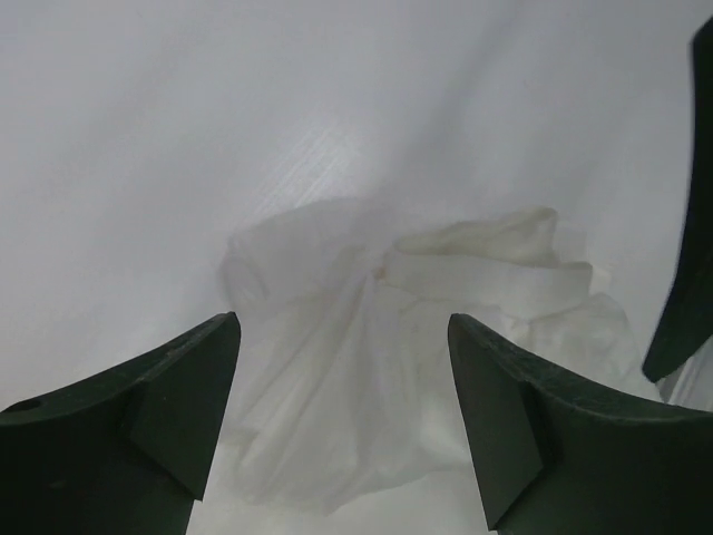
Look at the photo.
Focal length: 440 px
In terms of distance to the camera, which is greater: the spot at (135, 57) or the spot at (636, 317)? the spot at (636, 317)
For this image, determine the depth of the spot at (654, 219). 40.4 cm
How much distance separates the camera from the spot at (0, 337)? 26.3 cm
How far is the spot at (375, 279) located from the spot at (135, 57)? 22.9 cm
